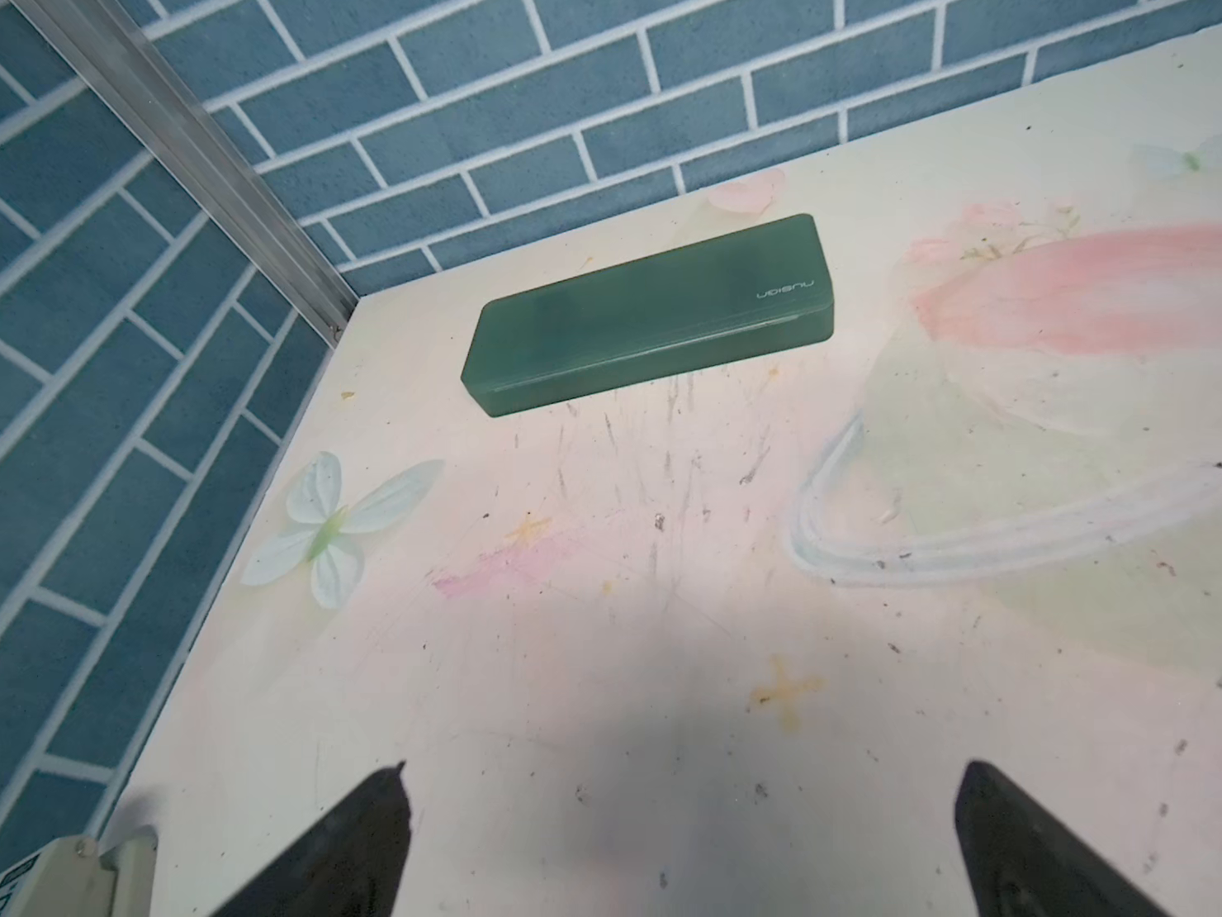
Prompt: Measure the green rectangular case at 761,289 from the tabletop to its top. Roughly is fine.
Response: 3 cm

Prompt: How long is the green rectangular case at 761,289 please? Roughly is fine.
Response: 20 cm

